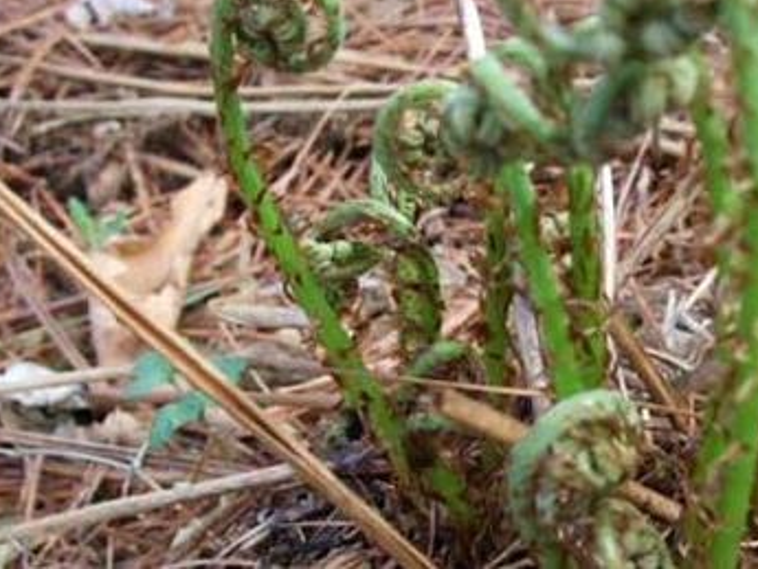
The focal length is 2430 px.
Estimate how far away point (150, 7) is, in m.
0.93
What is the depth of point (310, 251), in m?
0.53
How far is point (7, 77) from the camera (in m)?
0.88
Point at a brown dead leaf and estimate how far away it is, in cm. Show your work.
Pixel: (154, 269)
Opposite edges: (97, 361), (218, 176)
Size in the image = √((218 - 97)² + (361 - 176)²) = 221 px
Physical size ≈ 7.0 cm
Depth = focal length · physical size / size in the image = 2430 · 7.0 / 221 = 77.0 cm
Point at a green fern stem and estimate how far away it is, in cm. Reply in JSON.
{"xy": [293, 45], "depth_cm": 49.6}
